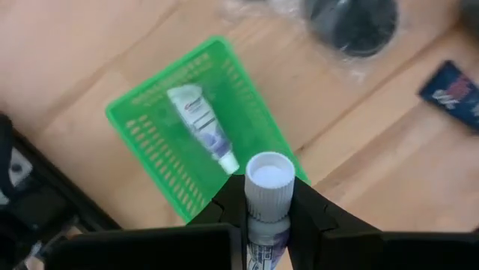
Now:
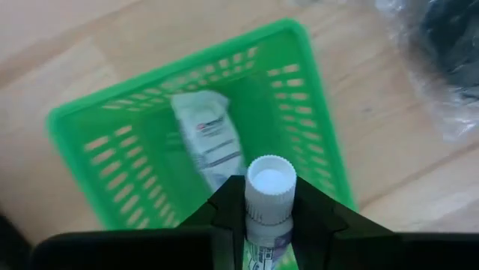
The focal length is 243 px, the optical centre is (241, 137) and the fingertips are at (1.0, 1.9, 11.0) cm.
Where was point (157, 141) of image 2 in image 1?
[164, 122]
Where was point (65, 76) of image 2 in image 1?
[103, 94]
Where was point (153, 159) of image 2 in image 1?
[163, 134]
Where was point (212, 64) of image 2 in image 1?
[185, 67]
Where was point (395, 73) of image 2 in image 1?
[305, 51]
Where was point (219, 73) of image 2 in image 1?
[192, 73]
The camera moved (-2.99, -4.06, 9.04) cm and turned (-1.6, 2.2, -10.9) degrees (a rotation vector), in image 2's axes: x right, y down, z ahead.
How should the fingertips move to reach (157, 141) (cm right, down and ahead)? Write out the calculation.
In image 1: (164, 122)
Lens distortion: small
Corrected for the turn = (164, 122) rotated by (1.6, -2.2, 10.9) degrees = (158, 100)
Parallax in y = 100 − 141 = -41 px
Pixels from centre = 100 − 137 = -37 px
Depth = (focal length × move down − pixels from centre × move ahead) / parallax = (243 × (-4.06) − (-37) × 9.04) / (-41) = (-986.58 − (-334.48)) / (-41) = -652.1 / (-41) = 15.9 cm
Right of the camera = (x − centre x) × depth / focal length = (157 − 241) × 15.9 / 243 = -5.5 cm
Down from the camera = (y − centre y) × depth / focal length = (141 − 137) × 15.9 / 243 = 0.3 cm
From the fingertips = (right, down, depth) − fingertips = (-5.5, 0.3, 15.9) − (1.0, 1.9, 11.0) = (-6.5, -1.6, 4.9) cm
If I closed now, would that point be between the fingertips? no
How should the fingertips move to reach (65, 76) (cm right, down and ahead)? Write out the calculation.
In image 1: (103, 94)
Lens distortion: small
Corrected for the turn = (103, 94) rotated by (1.6, -2.2, 10.9) degrees = (101, 59)
Parallax in x = 101 − 65 = 36 px
Pixels from centre = 101 − 241 = -140 px
Depth = (focal length × move right − pixels from centre × move ahead) / parallax = (243 × (-2.99) − (-140) × 9.04) / 36 = (-726.57 − (-1265.6)) / 36 = 539.03 / 36 = 15.0 cm
Right of the camera ≈ -11.0 cm
Down from the camera ≈ -3.8 cm
From the fingertips = (right, down, depth) − fingertips = (-11.0, -3.8, 15.0) − (1.0, 1.9, 11.0) = (-12.0, -5.7, 4.0) cm
If I closed now, would that point be between the fingertips? no
